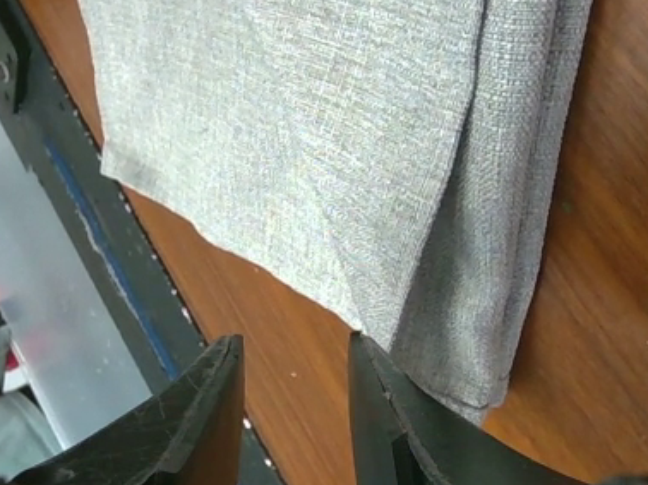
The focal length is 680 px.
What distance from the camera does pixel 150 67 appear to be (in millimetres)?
283

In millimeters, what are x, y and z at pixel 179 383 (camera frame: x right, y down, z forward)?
(-24, 23, 110)

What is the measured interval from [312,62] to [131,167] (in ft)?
0.554

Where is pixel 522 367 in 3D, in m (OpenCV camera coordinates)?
(0.055, 0.035, 0.187)

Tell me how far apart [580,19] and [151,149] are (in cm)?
22.0

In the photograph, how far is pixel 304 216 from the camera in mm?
238

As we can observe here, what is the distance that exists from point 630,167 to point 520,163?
22mm

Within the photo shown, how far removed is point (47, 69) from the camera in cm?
39.2

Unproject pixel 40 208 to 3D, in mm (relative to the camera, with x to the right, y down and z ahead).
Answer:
(-213, -26, 498)

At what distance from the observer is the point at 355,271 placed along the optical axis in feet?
0.643

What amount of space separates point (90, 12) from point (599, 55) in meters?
0.242

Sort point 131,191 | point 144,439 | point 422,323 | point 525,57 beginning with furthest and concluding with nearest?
point 131,191 > point 422,323 > point 525,57 > point 144,439

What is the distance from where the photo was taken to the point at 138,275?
1.302 feet

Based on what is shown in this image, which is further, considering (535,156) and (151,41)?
(151,41)

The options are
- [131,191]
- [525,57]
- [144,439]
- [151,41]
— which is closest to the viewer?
[144,439]

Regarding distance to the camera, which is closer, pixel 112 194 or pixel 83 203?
pixel 112 194

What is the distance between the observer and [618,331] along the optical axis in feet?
0.523

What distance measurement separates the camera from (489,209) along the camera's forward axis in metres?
0.158

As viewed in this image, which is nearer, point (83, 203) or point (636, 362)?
point (636, 362)

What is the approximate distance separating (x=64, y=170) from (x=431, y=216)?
0.325m

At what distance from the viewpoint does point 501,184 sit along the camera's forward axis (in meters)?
0.153

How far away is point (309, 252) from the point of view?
24.2 cm
